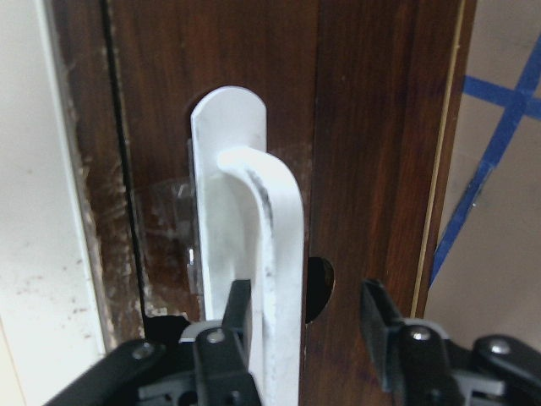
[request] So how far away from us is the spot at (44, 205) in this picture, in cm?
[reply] about 12 cm
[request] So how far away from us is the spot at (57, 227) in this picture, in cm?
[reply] about 12 cm
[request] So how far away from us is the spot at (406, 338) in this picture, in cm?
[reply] about 11 cm
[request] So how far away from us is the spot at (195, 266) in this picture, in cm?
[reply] about 15 cm
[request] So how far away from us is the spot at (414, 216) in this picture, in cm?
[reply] about 24 cm
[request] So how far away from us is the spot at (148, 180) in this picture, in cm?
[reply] about 13 cm
